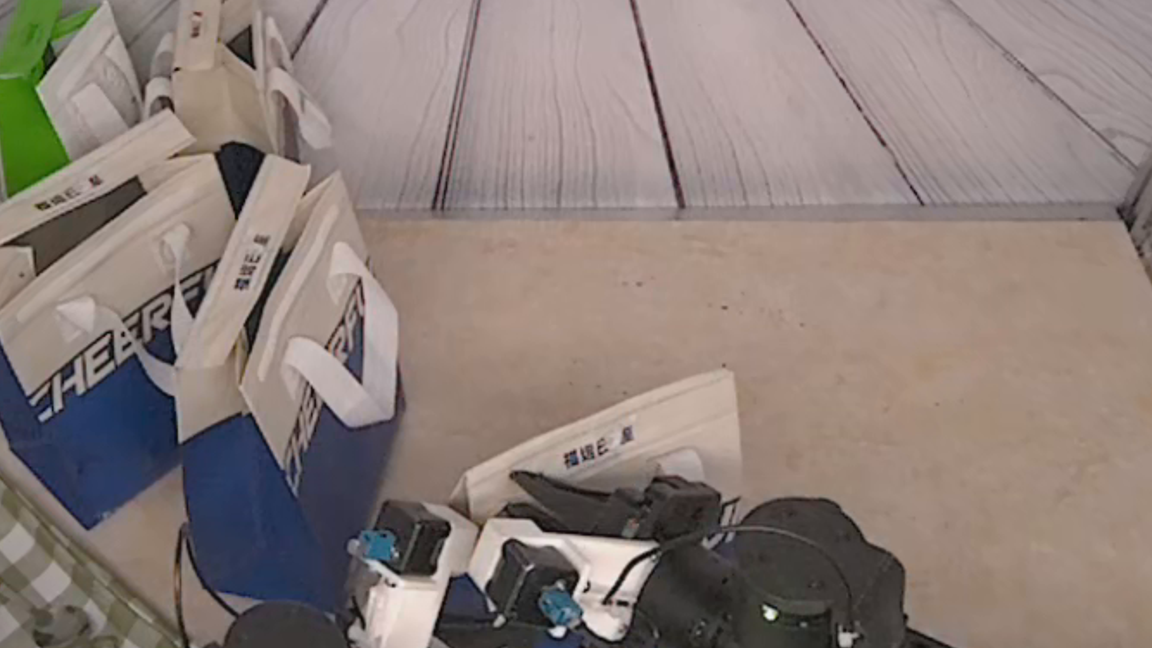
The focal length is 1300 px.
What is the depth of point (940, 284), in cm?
119.3
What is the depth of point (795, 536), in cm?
56.4
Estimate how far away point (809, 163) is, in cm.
123.4
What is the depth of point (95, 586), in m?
0.966
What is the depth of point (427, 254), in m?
1.236
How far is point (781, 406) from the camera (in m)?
1.091
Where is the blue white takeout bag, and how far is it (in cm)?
(76, 299), 87.3 cm
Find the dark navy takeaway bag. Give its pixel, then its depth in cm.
(227, 82), 99.7 cm
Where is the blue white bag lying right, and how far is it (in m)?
(289, 387), 0.840 m
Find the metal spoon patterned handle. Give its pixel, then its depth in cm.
(57, 626), 95.1 cm
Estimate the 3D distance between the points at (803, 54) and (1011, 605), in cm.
48.9
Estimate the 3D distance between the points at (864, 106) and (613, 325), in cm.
30.7
